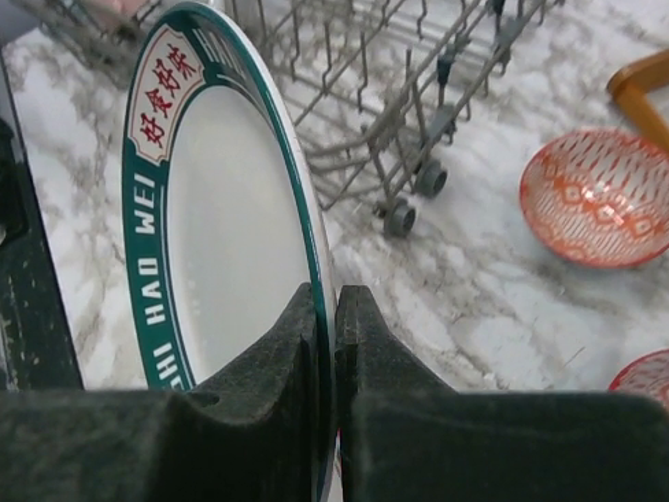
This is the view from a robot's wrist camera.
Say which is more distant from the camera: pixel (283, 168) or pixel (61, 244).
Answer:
Probably pixel (61, 244).
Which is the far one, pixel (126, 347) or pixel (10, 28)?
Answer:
Pixel (10, 28).
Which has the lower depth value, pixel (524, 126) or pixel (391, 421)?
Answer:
Pixel (391, 421) is closest.
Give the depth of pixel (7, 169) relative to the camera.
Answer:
Roughly 64.0 cm.
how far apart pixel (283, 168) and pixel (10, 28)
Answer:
Best guess: 82.7 cm.
